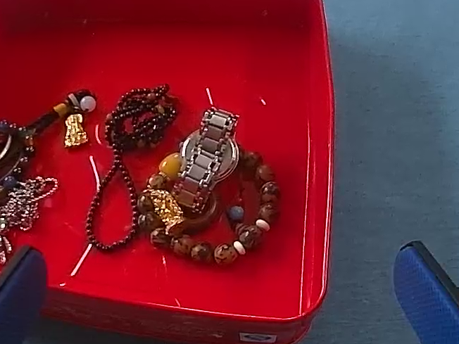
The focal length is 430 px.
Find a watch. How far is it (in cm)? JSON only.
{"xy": [210, 153], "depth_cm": 22.6}
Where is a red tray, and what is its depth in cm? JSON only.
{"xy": [226, 23], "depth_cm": 31.9}
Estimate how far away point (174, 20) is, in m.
0.324
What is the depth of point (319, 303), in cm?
13.3
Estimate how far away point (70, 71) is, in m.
0.305
